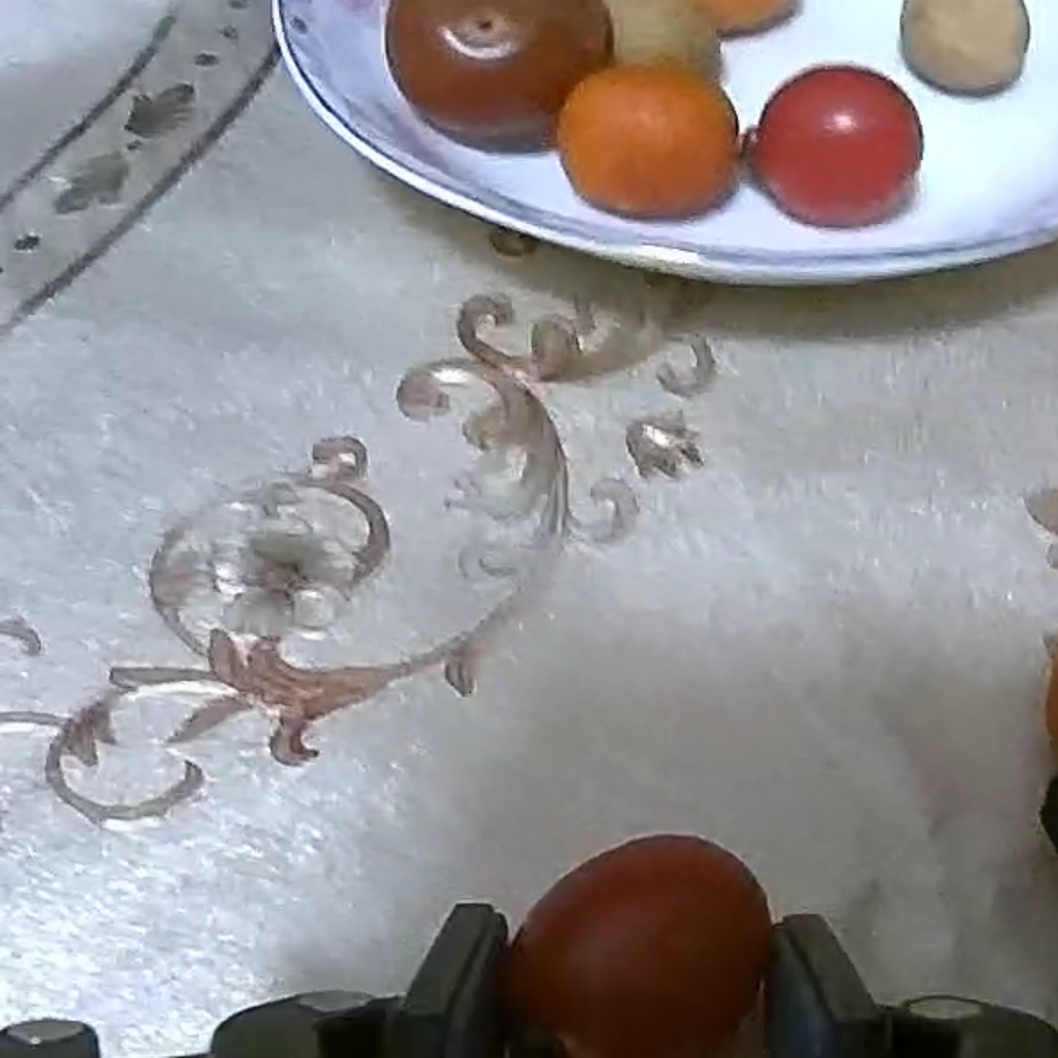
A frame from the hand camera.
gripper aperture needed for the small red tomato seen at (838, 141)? 2.8 cm
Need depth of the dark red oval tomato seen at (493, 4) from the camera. 21.1 cm
